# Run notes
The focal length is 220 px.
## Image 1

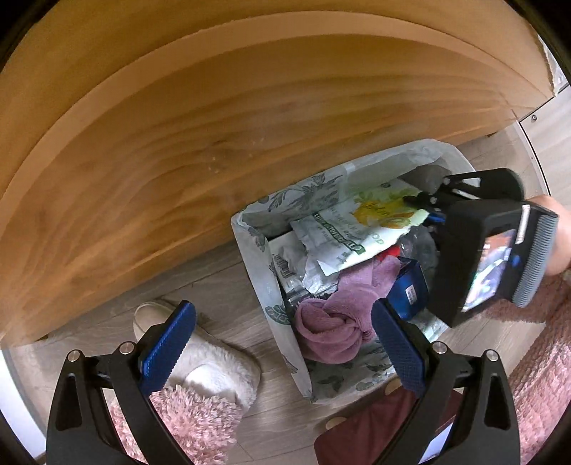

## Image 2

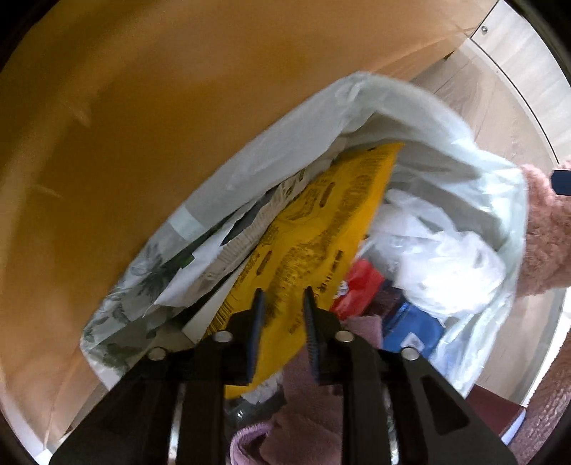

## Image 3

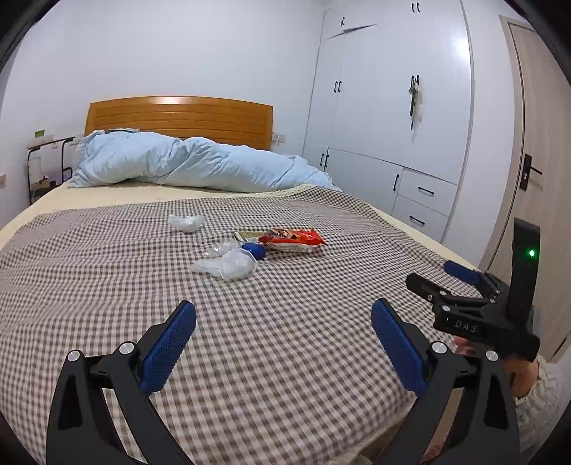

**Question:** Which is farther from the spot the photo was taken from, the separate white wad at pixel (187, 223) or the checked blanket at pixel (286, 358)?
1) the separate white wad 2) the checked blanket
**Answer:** 1

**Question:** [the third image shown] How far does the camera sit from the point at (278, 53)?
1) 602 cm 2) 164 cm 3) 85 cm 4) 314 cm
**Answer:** 2

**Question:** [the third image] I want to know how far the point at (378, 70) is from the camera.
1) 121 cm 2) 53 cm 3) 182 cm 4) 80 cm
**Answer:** 1

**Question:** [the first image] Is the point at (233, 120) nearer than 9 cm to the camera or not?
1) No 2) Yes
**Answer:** 2

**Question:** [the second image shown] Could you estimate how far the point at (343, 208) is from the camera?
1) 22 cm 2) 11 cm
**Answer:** 2

